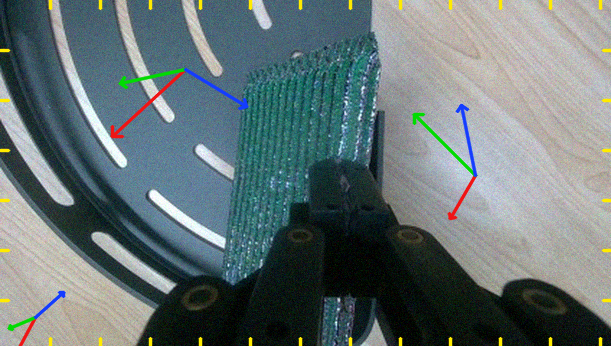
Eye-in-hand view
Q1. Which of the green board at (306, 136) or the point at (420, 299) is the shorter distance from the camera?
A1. point at (420, 299)

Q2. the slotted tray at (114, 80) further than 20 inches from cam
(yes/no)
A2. no

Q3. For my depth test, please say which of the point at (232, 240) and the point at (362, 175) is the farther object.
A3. point at (232, 240)

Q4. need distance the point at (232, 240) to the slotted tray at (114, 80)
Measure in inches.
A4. 4.8

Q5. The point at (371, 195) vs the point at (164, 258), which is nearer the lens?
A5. point at (371, 195)

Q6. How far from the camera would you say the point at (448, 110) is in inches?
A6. 7.4

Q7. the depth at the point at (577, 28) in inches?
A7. 7.3

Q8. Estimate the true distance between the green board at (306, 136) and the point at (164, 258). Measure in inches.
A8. 4.8

